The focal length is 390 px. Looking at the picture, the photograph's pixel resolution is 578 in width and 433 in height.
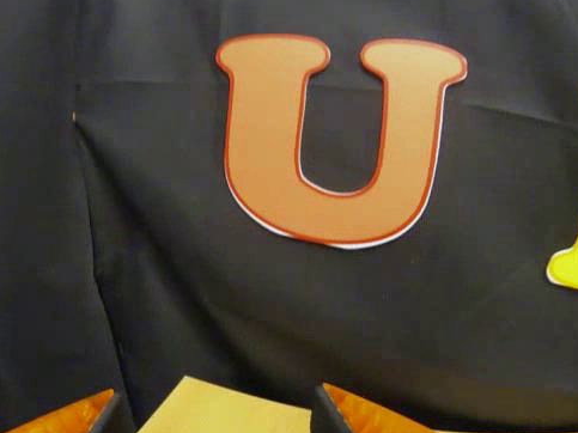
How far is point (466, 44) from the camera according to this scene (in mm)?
351

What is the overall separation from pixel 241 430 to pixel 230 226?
359mm

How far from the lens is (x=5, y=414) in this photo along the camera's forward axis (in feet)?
1.763

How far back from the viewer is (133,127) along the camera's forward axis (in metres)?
0.522

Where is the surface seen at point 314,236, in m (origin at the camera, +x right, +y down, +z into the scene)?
(0.032, 0.028, 0.478)

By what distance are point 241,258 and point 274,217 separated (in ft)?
0.286

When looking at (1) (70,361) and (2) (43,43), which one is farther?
(1) (70,361)

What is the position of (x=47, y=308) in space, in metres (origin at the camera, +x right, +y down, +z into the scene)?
(-0.440, 0.190, 0.573)

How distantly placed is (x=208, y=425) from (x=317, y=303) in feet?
0.930

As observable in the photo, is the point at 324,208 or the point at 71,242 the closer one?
the point at 324,208

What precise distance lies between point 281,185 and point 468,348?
344 mm

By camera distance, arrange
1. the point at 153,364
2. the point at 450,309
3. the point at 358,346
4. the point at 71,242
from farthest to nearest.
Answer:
the point at 153,364 > the point at 71,242 > the point at 358,346 > the point at 450,309

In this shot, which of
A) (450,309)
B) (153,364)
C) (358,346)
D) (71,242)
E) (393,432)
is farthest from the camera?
(153,364)

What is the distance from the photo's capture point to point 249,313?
1.778ft

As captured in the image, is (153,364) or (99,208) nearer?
(99,208)

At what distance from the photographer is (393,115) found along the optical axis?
0.411 m

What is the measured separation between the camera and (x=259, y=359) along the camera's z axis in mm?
573

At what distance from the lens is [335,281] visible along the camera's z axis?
0.479m

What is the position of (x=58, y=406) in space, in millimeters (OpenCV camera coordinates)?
(-493, 476, 617)

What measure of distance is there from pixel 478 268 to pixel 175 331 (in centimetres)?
53.4

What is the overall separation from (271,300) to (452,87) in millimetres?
392

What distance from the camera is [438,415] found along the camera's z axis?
497mm

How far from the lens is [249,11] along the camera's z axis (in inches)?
17.35
